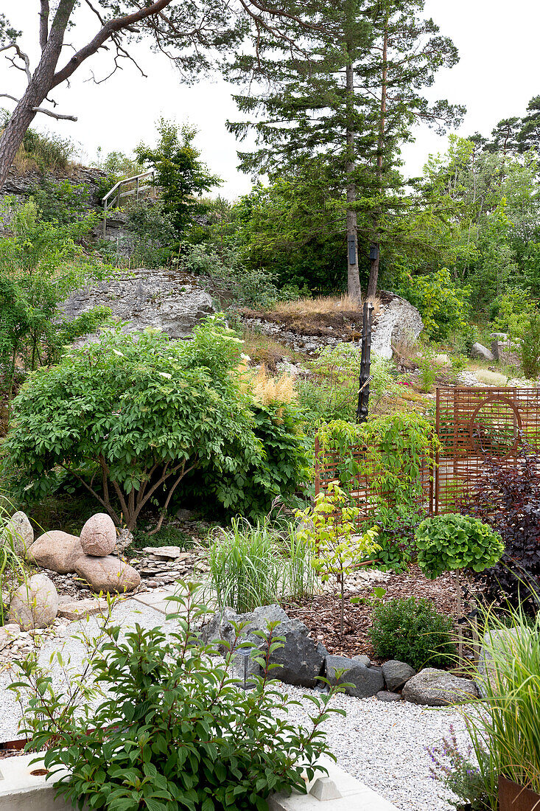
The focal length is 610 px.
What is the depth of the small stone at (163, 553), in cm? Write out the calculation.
Opposite edges: (143, 551), (180, 551)
Physical size ≈ 34.0 cm
Size in the image = 180 - 143 = 37 px
Distance = focal length × physical size / size in the image = 610 × 34.0 / 37 = 560.5 cm
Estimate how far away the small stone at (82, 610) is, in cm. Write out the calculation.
Opposite edges: (57, 610), (107, 608)
Physical size ≈ 34.8 cm
Size in the image = √((107 - 57)² + (610 - 608)²) = 50 px
Distance = focal length × physical size / size in the image = 610 × 34.8 / 50 = 424.6 cm
